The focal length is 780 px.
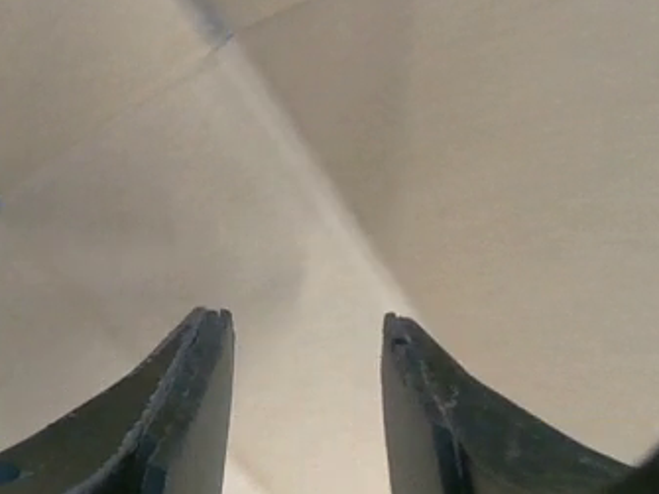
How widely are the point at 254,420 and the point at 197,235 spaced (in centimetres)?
5.8

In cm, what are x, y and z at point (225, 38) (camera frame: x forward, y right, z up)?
(22.8, -3.1, 6.2)

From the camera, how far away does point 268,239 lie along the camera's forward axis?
0.772ft

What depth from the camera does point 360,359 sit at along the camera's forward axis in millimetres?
254

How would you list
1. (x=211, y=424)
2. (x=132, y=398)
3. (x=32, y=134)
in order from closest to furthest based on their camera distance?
(x=132, y=398) < (x=211, y=424) < (x=32, y=134)

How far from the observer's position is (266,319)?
0.235m

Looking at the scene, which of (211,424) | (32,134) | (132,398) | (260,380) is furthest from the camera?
(260,380)

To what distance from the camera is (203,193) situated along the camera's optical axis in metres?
0.223

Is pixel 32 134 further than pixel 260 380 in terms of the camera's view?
No

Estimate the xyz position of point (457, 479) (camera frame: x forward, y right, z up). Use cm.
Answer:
(7.8, 1.3, -2.3)

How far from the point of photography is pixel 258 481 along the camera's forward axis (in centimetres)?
23.3

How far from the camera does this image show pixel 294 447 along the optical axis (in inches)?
9.44

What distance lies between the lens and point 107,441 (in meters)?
0.084

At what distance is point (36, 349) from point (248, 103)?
9.3 cm

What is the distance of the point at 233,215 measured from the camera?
0.229 metres

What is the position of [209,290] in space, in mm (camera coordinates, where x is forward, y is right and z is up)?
(225, -35, -13)

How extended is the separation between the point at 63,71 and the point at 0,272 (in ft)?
0.180

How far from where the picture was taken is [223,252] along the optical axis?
0.227 m

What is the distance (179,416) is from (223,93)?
0.148 meters

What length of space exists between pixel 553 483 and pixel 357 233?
0.182 meters

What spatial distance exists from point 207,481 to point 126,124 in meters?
0.121

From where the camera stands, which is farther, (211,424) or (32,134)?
(32,134)
